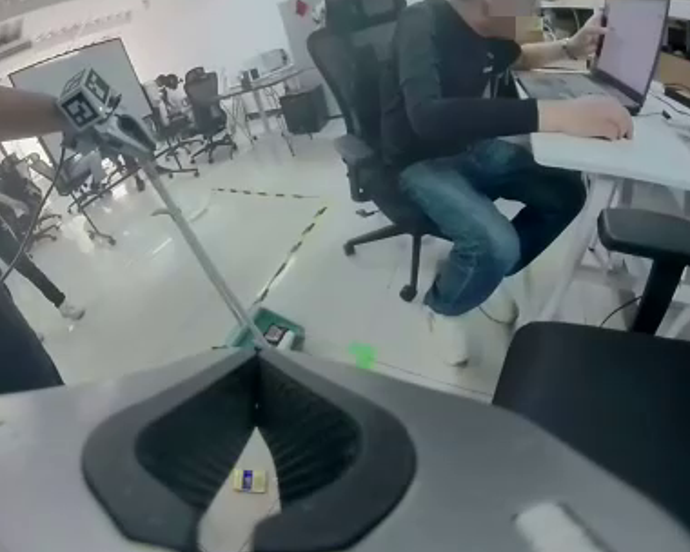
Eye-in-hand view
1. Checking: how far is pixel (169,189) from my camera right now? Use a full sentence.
Pixel (169,189) lies at roughly 2.52 metres from the camera.
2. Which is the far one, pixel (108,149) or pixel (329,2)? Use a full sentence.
Between pixel (108,149) and pixel (329,2), the more distant from the lens is pixel (329,2).
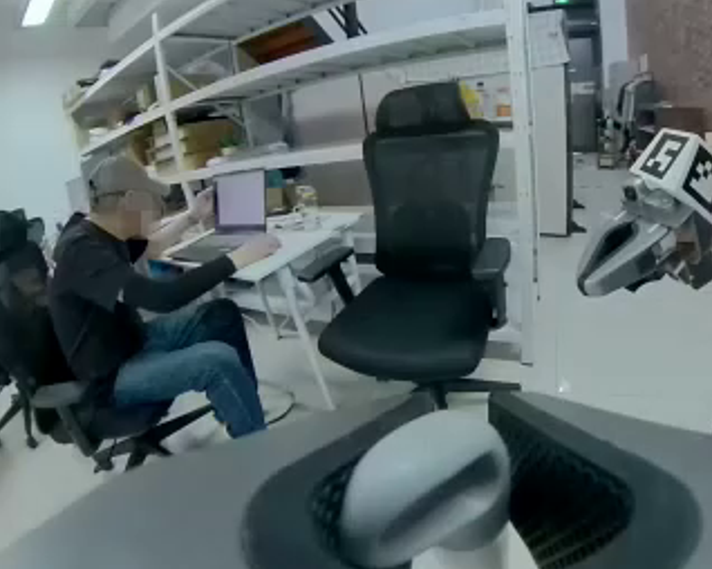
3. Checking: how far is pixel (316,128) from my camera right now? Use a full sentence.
Pixel (316,128) lies at roughly 3.31 metres from the camera.
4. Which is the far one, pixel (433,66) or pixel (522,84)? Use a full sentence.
Between pixel (433,66) and pixel (522,84), the more distant from the lens is pixel (433,66).
